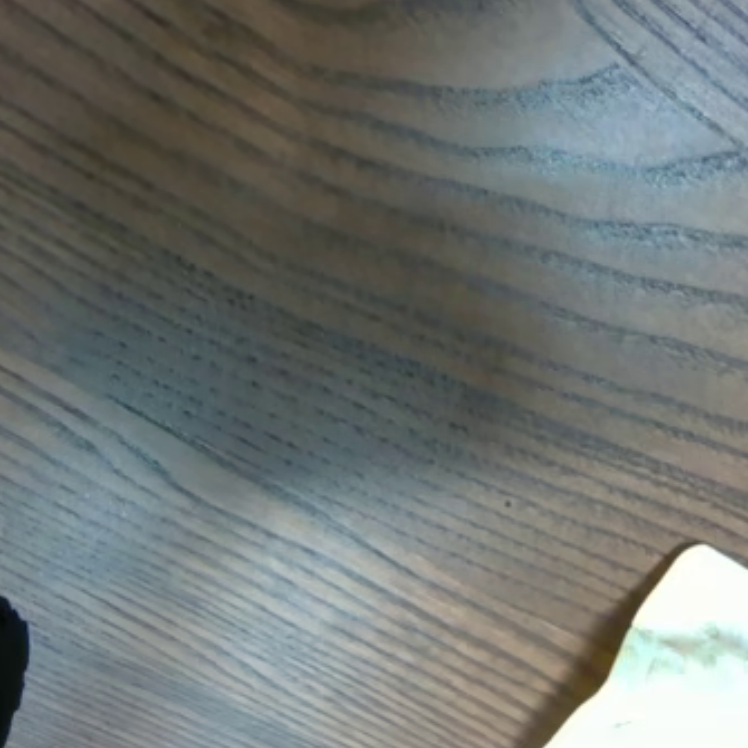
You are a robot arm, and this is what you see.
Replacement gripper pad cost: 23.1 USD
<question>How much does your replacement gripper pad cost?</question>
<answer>The replacement gripper pad costs 23.1 USD.</answer>
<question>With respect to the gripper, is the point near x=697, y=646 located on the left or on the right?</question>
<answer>Right.</answer>
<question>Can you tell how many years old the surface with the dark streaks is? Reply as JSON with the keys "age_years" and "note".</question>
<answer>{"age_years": null, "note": "I can't tell its age from a photo"}</answer>
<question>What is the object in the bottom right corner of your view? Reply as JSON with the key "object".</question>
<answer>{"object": "a pale, whitish item with a faint greenish patch, not clearly identifiable"}</answer>
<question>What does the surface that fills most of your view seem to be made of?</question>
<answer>It seems to be made of wood, or something with a wood-grain finish.</answer>
